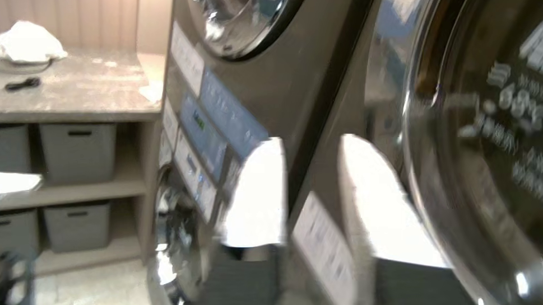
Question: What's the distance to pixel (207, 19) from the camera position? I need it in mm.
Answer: 790 mm

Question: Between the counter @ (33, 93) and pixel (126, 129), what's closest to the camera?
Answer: the counter @ (33, 93)

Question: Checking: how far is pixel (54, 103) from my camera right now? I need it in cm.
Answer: 120.2 cm

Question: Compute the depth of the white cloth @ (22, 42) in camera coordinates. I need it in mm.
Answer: 1359 mm

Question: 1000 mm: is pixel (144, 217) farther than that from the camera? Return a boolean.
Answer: true

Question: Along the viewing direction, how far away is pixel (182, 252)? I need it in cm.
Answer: 114.9 cm

